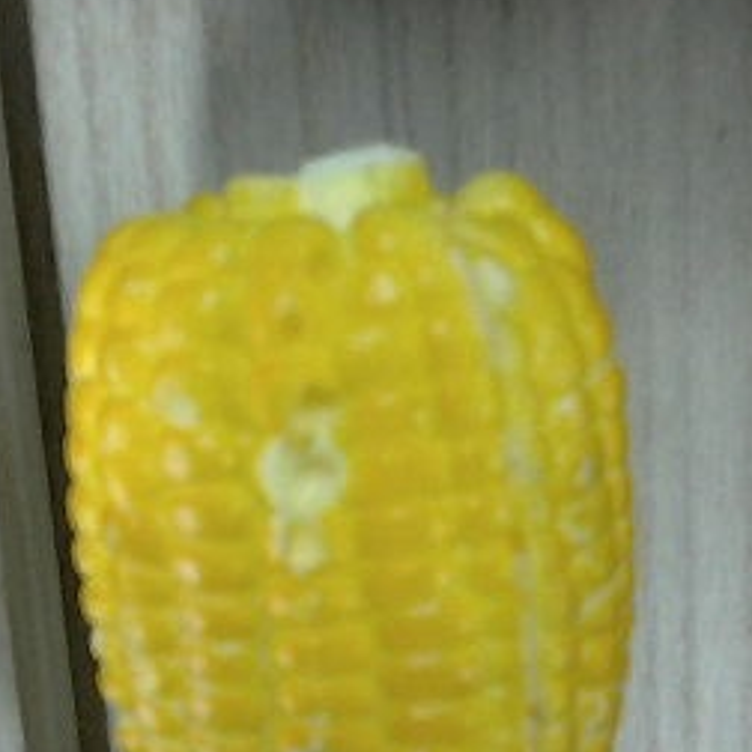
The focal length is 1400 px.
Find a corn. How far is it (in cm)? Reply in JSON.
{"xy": [347, 455], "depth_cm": 10.8}
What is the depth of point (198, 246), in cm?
11.5
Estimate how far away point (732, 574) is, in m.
0.224
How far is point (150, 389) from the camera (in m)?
0.111
